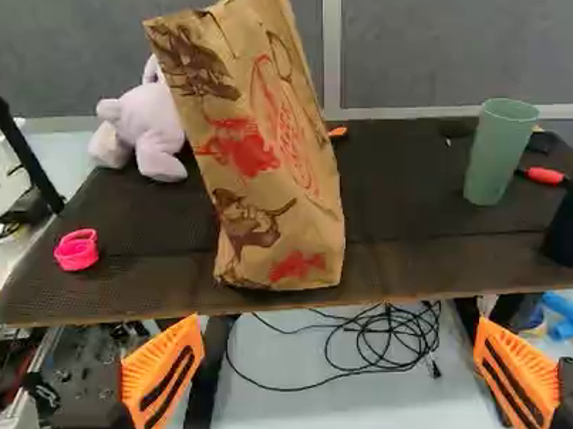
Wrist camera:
### If the gripper were lined up over the purple plush toy but meant to reach the green cup, which way should it shift in the image, right or left?
right

### Reading the scene right to left like a line of text, which comes first, the purple plush toy or the green cup?
the green cup

